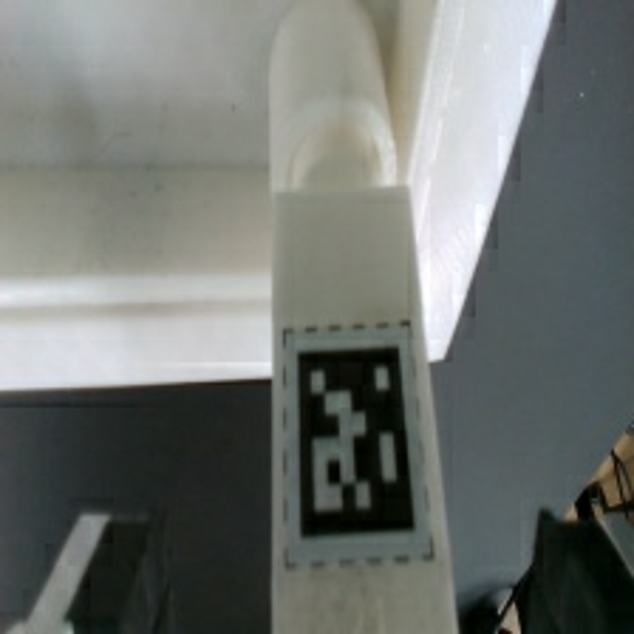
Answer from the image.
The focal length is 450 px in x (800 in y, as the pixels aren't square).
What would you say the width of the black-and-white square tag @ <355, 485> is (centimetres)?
2.4 cm
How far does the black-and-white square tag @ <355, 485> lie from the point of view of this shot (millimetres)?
81 mm
